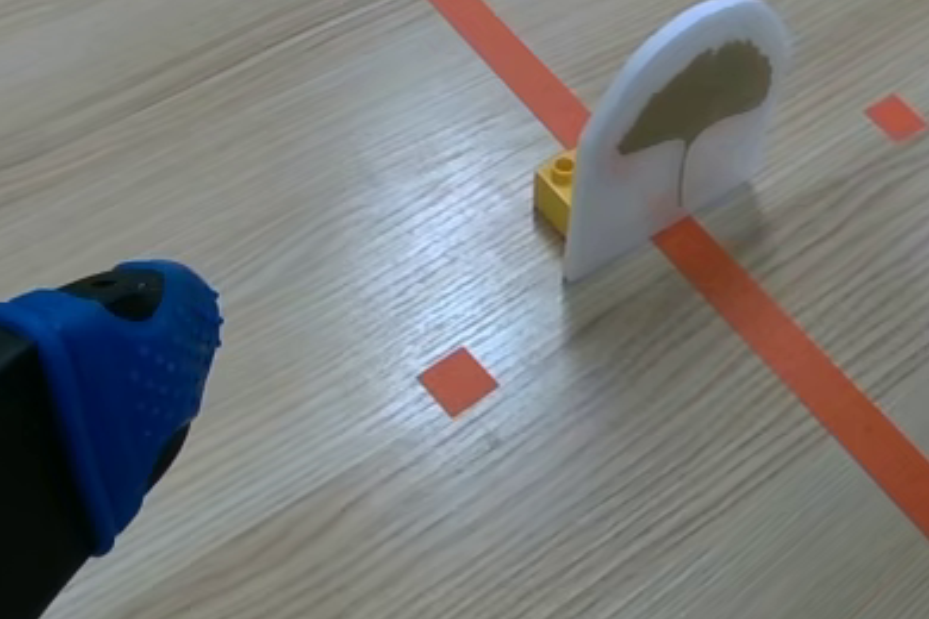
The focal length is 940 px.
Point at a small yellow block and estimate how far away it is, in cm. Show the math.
Pixel: (551, 198)
Opposite edges: (549, 223), (556, 155)
Apparent size = sqrt((556 - 549)**2 + (223 - 155)**2) = 68 px
True size ~ 2.6 cm
Depth = focal length * true size / apparent size = 940 * 2.6 / 68 = 35.9 cm
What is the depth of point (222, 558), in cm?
28.2
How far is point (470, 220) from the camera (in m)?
0.351
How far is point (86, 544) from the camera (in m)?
0.093
